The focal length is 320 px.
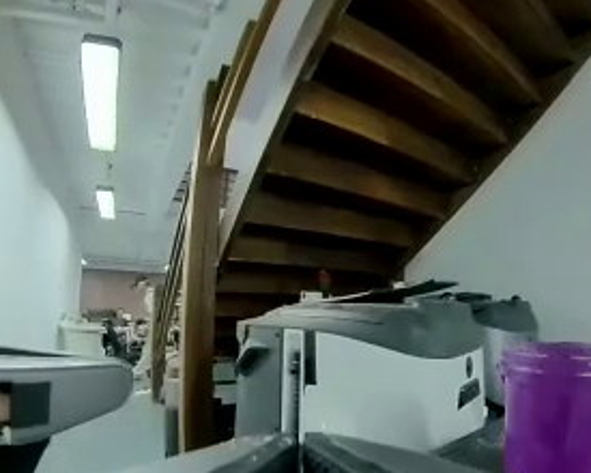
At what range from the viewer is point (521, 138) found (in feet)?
4.765

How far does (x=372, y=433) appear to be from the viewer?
0.586 meters

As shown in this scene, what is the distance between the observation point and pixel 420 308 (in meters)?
0.704

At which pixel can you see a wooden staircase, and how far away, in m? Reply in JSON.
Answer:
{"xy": [413, 61], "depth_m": 1.161}

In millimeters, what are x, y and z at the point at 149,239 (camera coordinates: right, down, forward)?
(-2043, 14, 4355)

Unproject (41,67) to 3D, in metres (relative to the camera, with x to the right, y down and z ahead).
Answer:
(-1.680, -1.175, 1.776)

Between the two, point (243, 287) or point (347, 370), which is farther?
point (243, 287)

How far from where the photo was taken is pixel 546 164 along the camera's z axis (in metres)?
1.343

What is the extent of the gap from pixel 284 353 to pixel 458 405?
1.436 ft

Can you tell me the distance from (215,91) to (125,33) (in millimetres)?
648

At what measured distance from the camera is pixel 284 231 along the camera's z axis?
1725mm

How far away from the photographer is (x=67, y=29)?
1526mm

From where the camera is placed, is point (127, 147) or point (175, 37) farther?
point (127, 147)

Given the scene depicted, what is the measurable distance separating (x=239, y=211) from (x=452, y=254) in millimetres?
1215

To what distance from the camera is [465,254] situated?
1689 mm

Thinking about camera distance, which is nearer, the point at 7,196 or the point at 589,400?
the point at 589,400

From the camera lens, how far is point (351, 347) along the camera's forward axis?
0.659 metres

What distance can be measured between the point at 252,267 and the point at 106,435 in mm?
1848
